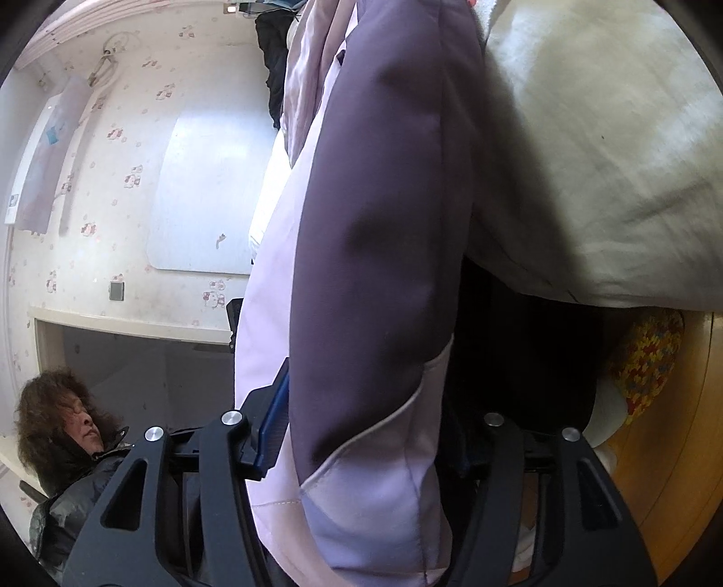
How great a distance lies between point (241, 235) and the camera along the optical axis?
3.441 feet

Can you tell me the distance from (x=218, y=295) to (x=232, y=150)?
0.635 m

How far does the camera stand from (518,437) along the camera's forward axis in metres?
0.063

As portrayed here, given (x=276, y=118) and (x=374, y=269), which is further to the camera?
(x=276, y=118)

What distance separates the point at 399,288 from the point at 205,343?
126.2 cm

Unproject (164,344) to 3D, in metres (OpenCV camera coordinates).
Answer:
(-0.931, 0.244, 1.085)

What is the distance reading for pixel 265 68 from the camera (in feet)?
3.334

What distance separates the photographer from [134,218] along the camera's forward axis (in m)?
0.887

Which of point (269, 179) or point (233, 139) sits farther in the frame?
point (233, 139)

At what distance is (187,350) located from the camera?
1.123 meters

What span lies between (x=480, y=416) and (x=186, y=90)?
1612 mm

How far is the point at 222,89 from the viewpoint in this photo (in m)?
0.964

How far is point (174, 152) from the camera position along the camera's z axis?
3.036 ft

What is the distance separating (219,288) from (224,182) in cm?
45.0

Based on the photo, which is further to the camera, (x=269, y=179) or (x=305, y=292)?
(x=269, y=179)

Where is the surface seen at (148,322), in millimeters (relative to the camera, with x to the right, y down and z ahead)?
(-900, 123, 938)

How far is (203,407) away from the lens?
115.3 cm

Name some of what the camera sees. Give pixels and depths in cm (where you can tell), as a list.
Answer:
- sleeve (384, 253)
- wall (135, 180): 87.3 cm
